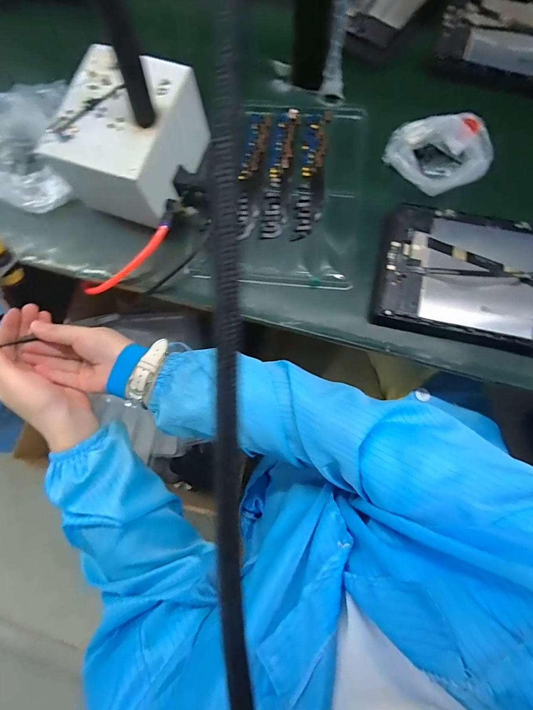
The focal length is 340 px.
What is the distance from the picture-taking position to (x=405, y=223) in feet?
1.402

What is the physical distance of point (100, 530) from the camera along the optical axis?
330mm

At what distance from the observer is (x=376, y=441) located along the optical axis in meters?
0.280

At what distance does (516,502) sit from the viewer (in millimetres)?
201

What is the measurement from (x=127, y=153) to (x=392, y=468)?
41.4 centimetres

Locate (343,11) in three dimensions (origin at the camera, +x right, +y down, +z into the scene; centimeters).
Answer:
(8.8, -39.5, 39.3)

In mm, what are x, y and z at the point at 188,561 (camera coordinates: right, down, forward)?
(-79, 210, 348)

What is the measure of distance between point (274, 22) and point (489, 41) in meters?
0.312

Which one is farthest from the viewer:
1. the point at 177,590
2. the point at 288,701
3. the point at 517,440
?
the point at 517,440

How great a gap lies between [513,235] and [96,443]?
21.14 inches

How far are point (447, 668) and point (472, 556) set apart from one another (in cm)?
5.5

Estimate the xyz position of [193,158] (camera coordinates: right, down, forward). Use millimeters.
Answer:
(-97, -262, 455)

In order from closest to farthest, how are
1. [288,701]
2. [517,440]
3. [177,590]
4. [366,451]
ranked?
[288,701]
[366,451]
[177,590]
[517,440]

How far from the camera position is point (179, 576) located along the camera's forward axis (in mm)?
335

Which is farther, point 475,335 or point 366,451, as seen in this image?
point 475,335

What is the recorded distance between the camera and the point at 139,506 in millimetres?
343

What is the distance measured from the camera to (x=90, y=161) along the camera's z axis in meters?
0.378

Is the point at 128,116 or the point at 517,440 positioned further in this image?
the point at 517,440

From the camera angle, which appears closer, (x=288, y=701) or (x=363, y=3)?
(x=288, y=701)

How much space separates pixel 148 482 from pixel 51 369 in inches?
6.09

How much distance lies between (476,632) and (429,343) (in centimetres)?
31.1

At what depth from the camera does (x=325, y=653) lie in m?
0.202

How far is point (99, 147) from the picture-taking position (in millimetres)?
381
